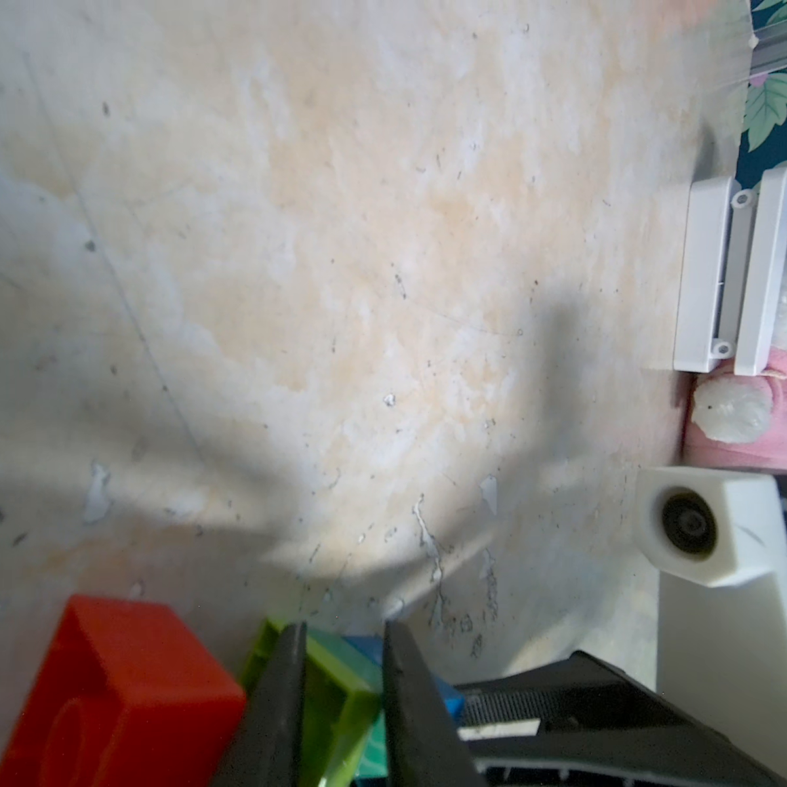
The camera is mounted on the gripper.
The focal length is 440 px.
* **the lime brick seen at (347, 709) distance from fingertips:** 0.5 inches
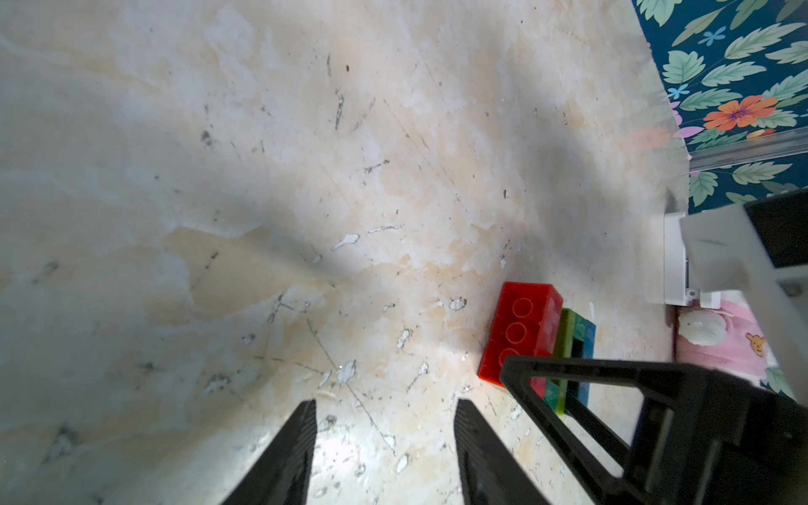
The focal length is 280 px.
* **the red brick seen at (520, 333) distance from fingertips:** 4.4 inches
